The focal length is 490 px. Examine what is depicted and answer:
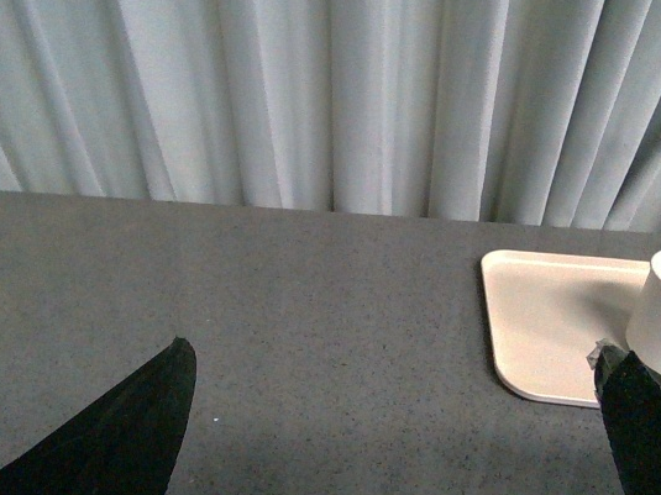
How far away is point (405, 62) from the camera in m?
0.583

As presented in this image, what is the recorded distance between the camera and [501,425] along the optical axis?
368mm

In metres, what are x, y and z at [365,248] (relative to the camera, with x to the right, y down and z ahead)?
(0.043, 0.002, 0.606)

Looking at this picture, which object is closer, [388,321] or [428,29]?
[388,321]

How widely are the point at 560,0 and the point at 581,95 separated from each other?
10.5 cm

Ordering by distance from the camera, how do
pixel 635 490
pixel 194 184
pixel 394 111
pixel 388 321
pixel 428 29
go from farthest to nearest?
pixel 194 184, pixel 394 111, pixel 428 29, pixel 388 321, pixel 635 490

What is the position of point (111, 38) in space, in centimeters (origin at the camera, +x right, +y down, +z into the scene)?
(-26.7, -25.5, 61.0)

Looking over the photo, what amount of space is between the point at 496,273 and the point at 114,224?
498 mm

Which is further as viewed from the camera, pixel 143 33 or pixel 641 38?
pixel 143 33

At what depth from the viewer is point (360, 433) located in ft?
1.192

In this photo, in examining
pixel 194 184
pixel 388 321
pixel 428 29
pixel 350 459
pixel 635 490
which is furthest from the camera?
pixel 194 184

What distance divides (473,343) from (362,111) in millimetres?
310

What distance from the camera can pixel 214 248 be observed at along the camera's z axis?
61.0 centimetres

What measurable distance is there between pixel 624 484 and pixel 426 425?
0.296 metres

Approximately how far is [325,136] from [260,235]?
0.517ft

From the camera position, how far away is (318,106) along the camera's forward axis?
0.639m

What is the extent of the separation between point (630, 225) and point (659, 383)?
0.661 meters

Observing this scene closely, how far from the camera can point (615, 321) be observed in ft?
1.552

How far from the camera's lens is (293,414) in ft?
1.248

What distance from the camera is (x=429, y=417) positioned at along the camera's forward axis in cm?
37.5

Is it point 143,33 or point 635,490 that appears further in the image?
point 143,33

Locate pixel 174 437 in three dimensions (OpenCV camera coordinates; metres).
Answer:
(-0.029, 0.035, 0.091)

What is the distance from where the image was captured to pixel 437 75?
58.8cm
